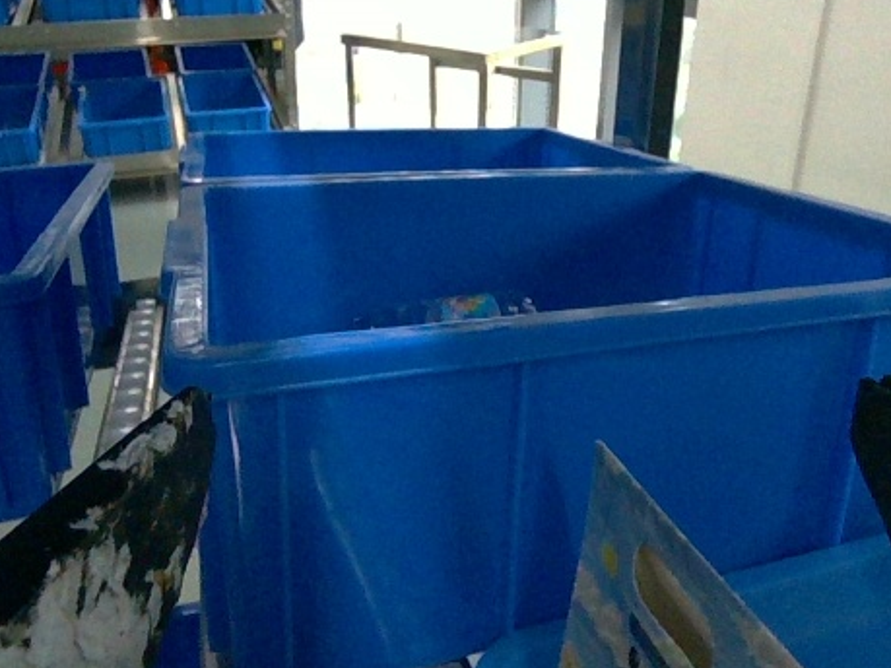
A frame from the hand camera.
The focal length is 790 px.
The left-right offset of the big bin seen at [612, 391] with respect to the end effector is 5 centimetres to the right.
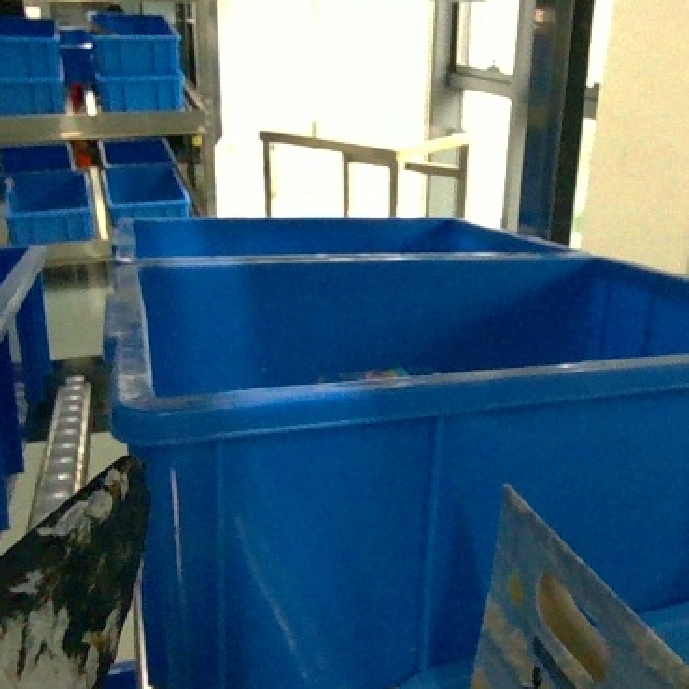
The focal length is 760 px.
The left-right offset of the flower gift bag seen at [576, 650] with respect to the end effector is 5 centimetres to the right.
